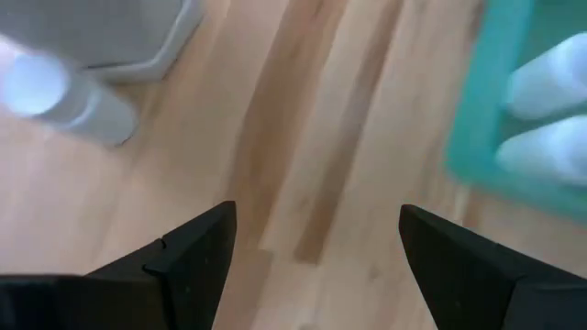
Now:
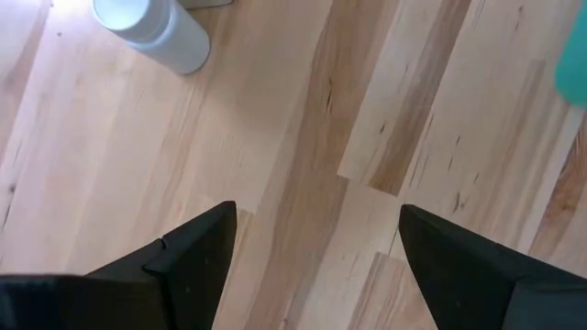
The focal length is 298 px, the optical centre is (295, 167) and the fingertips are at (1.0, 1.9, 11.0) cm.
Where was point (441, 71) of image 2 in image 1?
[358, 140]
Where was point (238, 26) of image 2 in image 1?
[167, 100]
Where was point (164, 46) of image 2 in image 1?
[85, 124]
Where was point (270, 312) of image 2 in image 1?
out of view
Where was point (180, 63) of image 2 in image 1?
[104, 138]
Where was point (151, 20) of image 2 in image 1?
[69, 104]
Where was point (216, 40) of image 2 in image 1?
[145, 114]
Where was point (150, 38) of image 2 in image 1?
[70, 119]
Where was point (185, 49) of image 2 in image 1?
[109, 125]
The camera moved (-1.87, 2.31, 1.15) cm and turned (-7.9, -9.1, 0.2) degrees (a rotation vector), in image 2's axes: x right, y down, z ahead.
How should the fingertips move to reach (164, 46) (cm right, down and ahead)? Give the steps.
In image 1: (85, 124)
Lens distortion: small
Corrected for the turn = (85, 124) rotated by (7.9, 9.1, -0.2) degrees = (144, 88)
Shift in y = 88 - 46 = 42 px
Pixels from centre = 88 - 167 = -79 px
Depth = (focal length * move down - pixels from centre * move ahead) / shift = (298 * 2.31 - (-79) * 1.15) / 42 = (688.38 - (-90.85)) / 42 = 779.23 / 42 = 18.6 cm
Right of the camera = (x - centre x) * depth / focal length = (164 - 295) * 18.6 / 298 = -8.2 cm
Down from the camera = (y - centre y) * depth / focal length = (46 - 167) * 18.6 / 298 = -7.6 cm
From the fingertips = (right, down, depth) - fingertips = (-8.2, -7.6, 18.6) - (1.0, 1.9, 11.0) = (-9.2, -9.5, 7.6) cm
Between the fingers? no
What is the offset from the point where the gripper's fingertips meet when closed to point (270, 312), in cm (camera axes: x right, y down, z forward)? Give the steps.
In image 1: out of view, so can't triangulate
Estimated depth: about 21.5 cm
Right of the camera = (x - centre x) * depth / focal length = (270 - 295) * 21.5 / 298 = -1.8 cm
Down from the camera = (y - centre y) * depth / focal length = (312 - 167) * 21.5 / 298 = 10.5 cm
From the fingertips = (right, down, depth) - fingertips = (-1.8, 10.5, 21.5) - (1.0, 1.9, 11.0) = (-2.8, 8.6, 10.5) cm
Between the fingers? no
